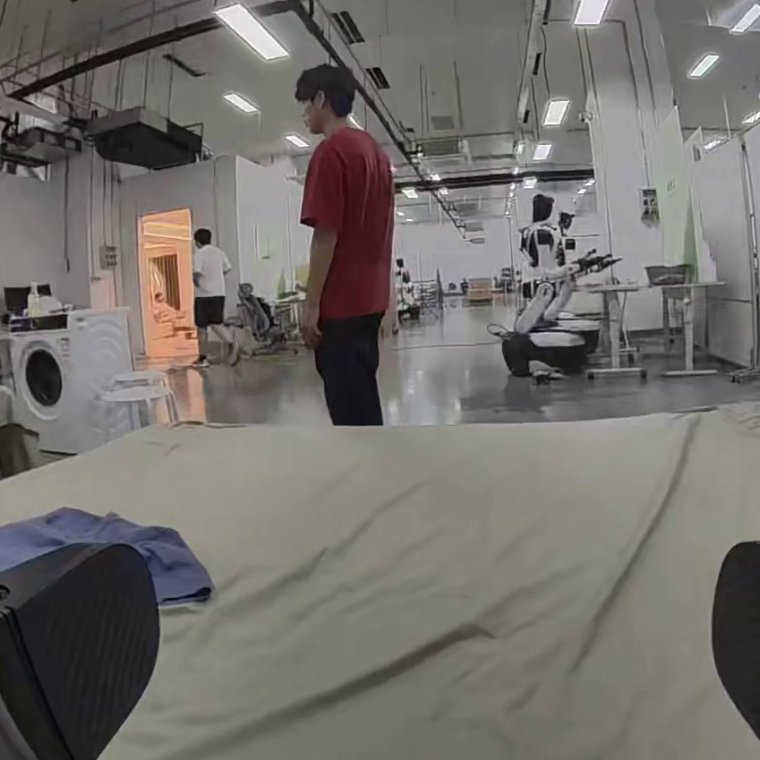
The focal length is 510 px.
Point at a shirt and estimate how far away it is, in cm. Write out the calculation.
Pixel: (348, 184)
Opposite edges: (345, 125), (349, 317)
Span in the image = √((349 - 345)² + (317 - 125)²) = 192 px
Physical span ≈ 66.8 cm
Depth = focal length · physical span / span in the image = 510 · 66.8 / 192 = 177.4 cm
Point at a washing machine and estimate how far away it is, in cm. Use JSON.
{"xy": [62, 371], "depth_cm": 237.7}
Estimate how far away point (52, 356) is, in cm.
238.1
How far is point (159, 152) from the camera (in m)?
6.72
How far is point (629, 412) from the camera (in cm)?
298.4
